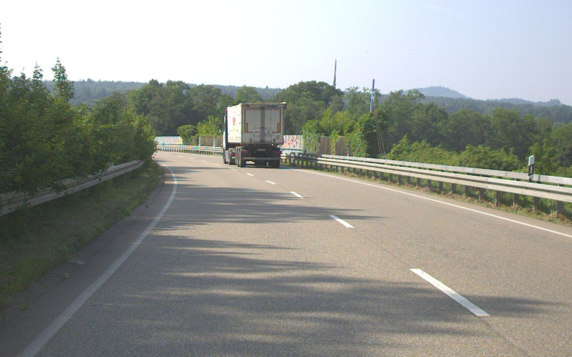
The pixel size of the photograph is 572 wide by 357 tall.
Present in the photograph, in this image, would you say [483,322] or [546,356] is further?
[483,322]

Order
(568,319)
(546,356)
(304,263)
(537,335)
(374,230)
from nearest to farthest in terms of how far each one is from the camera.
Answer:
(546,356) → (537,335) → (568,319) → (304,263) → (374,230)

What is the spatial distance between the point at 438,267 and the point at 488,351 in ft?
21.2

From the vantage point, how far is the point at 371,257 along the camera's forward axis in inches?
678

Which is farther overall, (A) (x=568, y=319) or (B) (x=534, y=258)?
(B) (x=534, y=258)

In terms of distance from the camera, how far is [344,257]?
1708 cm

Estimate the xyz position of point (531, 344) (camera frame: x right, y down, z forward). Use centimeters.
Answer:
(188, 126, 978)

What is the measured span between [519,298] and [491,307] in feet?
3.08

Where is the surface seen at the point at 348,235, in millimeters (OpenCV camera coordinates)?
(1043, 943, 21337)

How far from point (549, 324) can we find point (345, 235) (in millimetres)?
10413

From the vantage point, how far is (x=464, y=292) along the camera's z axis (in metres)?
13.3

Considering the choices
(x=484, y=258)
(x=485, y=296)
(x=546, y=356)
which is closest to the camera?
(x=546, y=356)

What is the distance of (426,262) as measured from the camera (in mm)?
16601

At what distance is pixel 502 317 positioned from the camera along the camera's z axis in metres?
11.4

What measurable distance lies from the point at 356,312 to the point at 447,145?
2300 inches

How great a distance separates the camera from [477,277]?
48.7ft

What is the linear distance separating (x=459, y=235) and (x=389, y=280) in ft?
25.5

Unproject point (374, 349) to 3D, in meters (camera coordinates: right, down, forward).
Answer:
(0.66, 1.27, 9.52)

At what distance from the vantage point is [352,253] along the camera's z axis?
17905 millimetres

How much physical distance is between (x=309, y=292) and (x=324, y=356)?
13.1 feet

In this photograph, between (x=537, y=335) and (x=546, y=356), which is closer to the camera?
(x=546, y=356)

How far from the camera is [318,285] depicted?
45.0 ft

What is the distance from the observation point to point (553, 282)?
14431 millimetres
